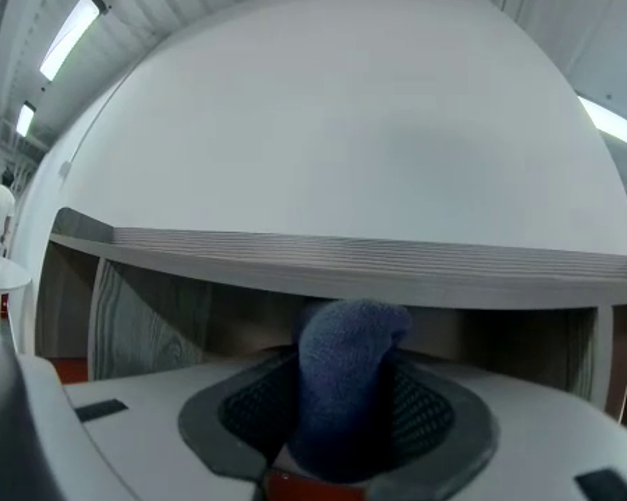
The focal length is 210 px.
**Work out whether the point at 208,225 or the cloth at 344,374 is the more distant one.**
the point at 208,225

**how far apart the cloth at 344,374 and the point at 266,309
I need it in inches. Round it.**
7 in

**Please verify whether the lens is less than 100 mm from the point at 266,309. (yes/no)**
no

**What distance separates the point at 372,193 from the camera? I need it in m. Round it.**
0.23 m

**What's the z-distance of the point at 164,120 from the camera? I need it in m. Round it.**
0.45 m

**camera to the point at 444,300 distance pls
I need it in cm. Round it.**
7 cm

